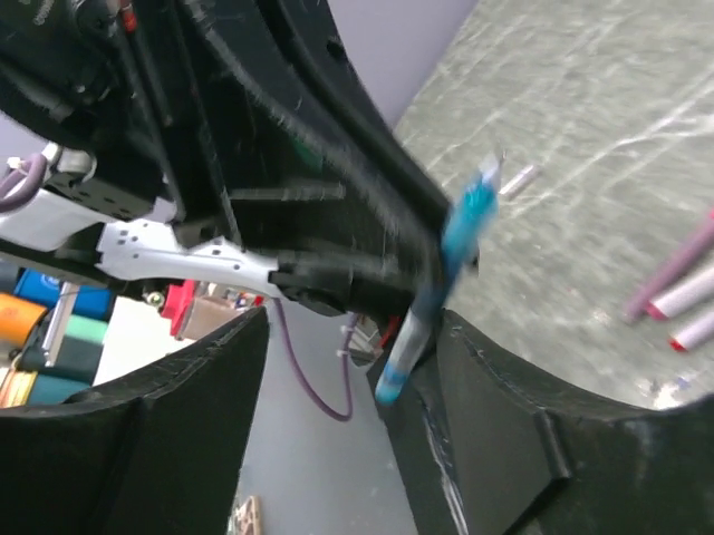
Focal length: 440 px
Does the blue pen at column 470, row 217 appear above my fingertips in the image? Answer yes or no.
yes
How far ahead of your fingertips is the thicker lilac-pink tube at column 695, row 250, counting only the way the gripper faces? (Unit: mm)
100 millimetres
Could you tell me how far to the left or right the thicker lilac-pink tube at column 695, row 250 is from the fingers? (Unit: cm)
21.0 centimetres to the right
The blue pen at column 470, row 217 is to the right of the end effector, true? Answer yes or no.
yes
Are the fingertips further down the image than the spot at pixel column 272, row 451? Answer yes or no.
no
